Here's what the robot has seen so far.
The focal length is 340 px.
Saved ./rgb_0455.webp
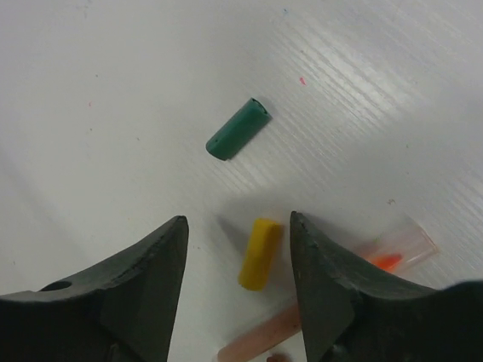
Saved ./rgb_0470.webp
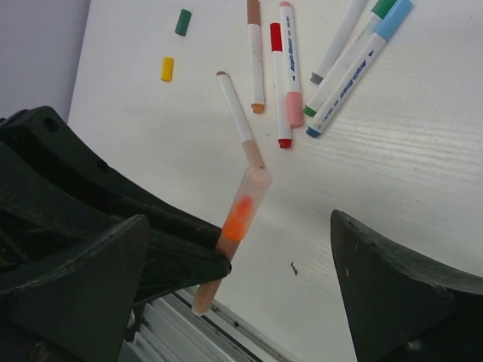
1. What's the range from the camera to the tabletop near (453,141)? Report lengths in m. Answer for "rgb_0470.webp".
Looks like 0.217m.
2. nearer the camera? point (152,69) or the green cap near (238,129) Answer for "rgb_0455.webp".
The green cap near (238,129) is closest.
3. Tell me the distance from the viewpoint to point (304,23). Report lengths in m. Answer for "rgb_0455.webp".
Around 0.137m.
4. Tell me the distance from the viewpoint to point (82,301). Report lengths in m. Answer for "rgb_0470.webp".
It's roughly 0.093m from the lens.
